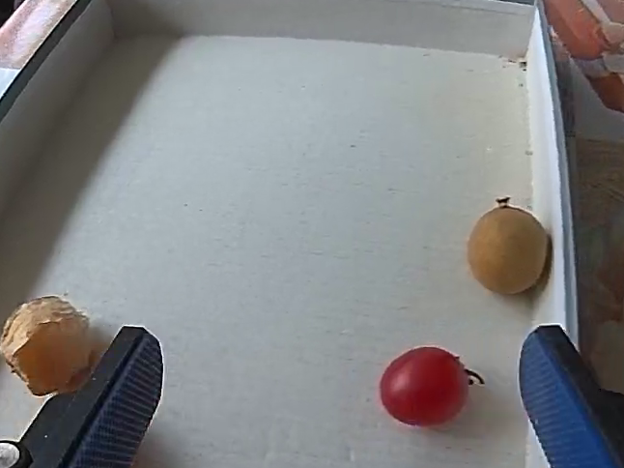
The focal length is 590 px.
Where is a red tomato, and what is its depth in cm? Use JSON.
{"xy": [424, 386], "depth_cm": 14.6}
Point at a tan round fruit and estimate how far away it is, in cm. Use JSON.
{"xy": [509, 248], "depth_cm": 16.8}
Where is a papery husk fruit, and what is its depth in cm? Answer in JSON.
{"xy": [47, 345], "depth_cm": 15.5}
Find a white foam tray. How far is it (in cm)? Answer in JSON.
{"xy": [553, 142], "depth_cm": 18.5}
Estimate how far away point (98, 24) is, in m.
0.266
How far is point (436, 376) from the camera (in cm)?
14.8
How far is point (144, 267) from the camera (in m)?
0.194
